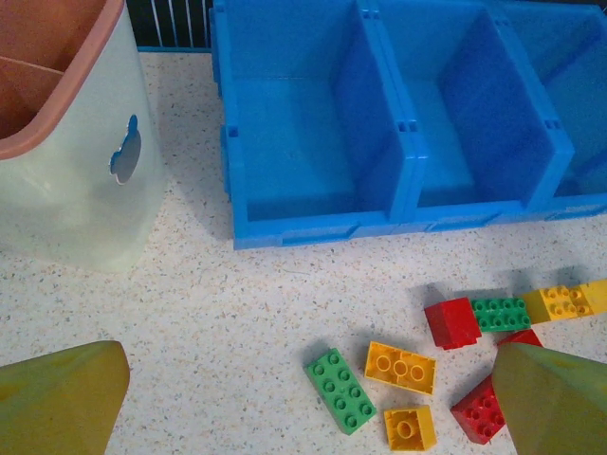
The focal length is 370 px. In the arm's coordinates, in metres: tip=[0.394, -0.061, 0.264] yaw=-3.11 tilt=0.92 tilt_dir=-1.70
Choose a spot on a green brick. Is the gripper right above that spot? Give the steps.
Green brick: pixel (332, 376)
Spot straight below the gripper: (250, 385)
Error right in the image ≈ 0.067 m
Error up in the image ≈ 0.008 m
Image right, in the arm's axes = (cos(yaw), sin(yaw)) = (cos(-3.11), sin(-3.11)) = (-1.000, -0.032)
Image up, in the arm's axes = (-sin(yaw), cos(yaw)) = (0.032, -1.000)
Move = error right * image right + error up * image up = 0.067 * (-1.000, -0.032) + 0.008 * (0.032, -1.000) = (-0.067, -0.010) m
Goal = tip + move = (0.394, -0.061) + (-0.067, -0.010) = (0.327, -0.071) m
Length of the move = sqrt((-0.067)^2 + (-0.010)^2) = 0.068 m
Lined up (within 0.02 m)? 0.068 >= 0.02, so no
